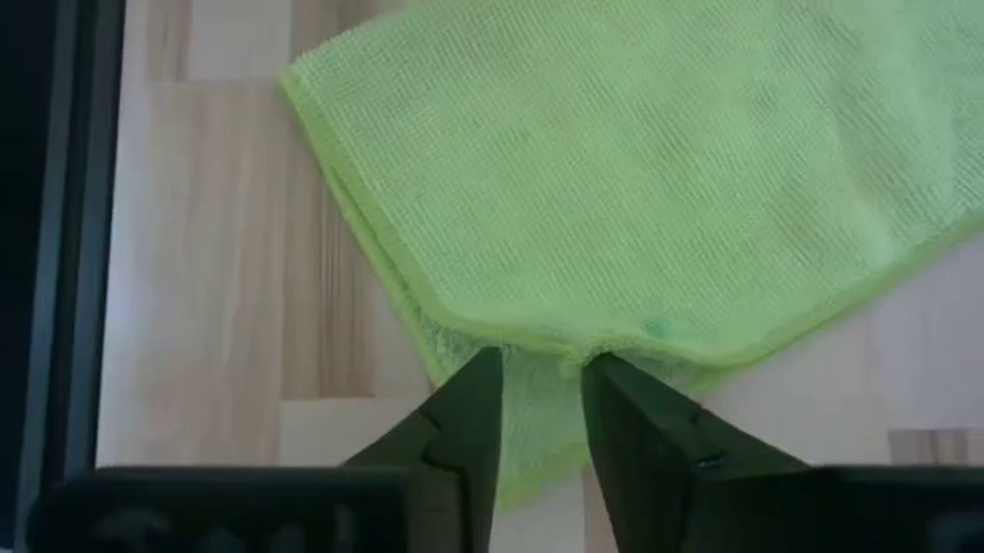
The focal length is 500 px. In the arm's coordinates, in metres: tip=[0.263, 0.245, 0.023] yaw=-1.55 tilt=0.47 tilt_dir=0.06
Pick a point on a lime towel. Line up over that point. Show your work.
Lime towel: at (640, 175)
Going straight down, the gripper lands at: (532, 356)
Error right in the picture ≈ 0.033 m
Error up in the picture ≈ 0.054 m
Picture right, in the arm's axes = (cos(yaw), sin(yaw)) = (cos(-1.55), sin(-1.55)) = (0.021, -1.000)
Picture up, in the arm's axes = (-sin(yaw), cos(yaw)) = (1.000, 0.021)
Move = error right × picture right + error up × picture up = 0.033 × (0.021, -1.000) + 0.054 × (1.000, 0.021) = (0.055, -0.032) m
Goal = tip + move = (0.263, 0.245) + (0.055, -0.032) = (0.318, 0.213) m
Distance to move = √(0.055² + (-0.032)²) = 0.064 m
Already lined up (within 0.02 m)? 0.064 ≥ 0.02, so no
